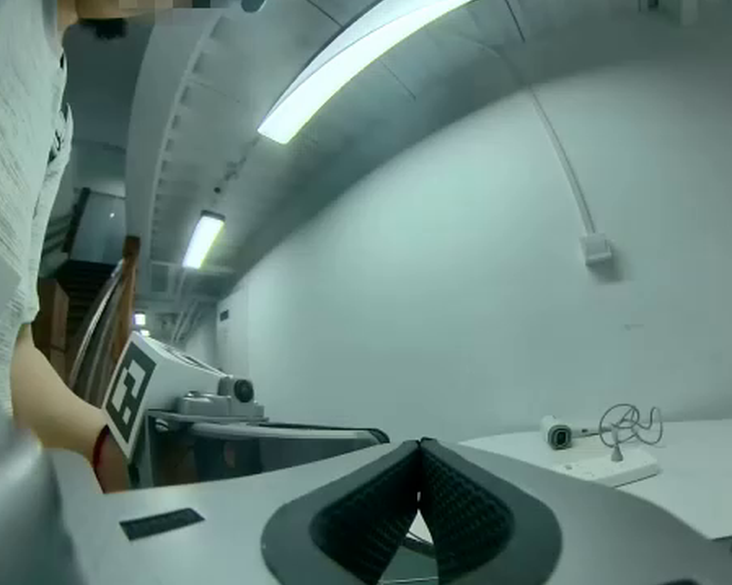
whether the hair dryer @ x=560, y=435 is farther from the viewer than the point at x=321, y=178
No

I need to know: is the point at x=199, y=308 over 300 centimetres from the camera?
Yes

